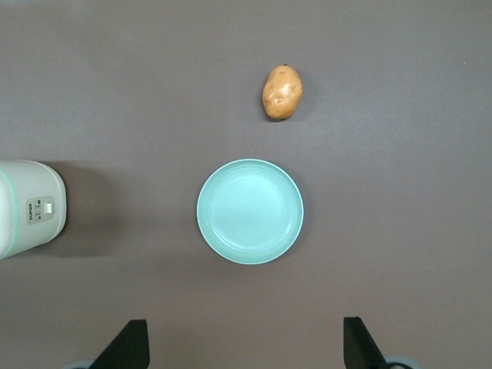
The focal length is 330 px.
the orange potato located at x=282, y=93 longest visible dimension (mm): 91
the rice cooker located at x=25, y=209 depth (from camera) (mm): 519
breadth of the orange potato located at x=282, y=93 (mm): 65
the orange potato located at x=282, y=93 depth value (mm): 561
